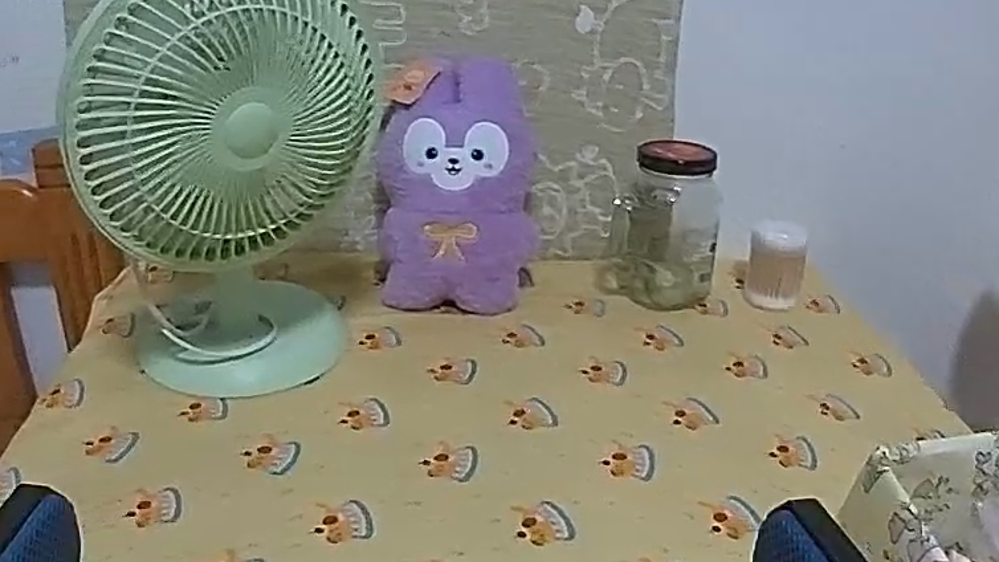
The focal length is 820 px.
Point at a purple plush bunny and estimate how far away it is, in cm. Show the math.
Pixel: (457, 155)
Opposite edges: (453, 63), (461, 308)
Apparent size = √((461 - 453)² + (308 - 63)²) = 245 px
True size ≈ 22.1 cm
Depth = focal length · true size / apparent size = 820 · 22.1 / 245 = 74.0 cm
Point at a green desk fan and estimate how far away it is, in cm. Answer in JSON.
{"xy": [221, 108], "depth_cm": 46.8}
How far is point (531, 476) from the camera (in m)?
0.50
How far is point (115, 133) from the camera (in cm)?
45.8
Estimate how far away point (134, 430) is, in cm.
54.8
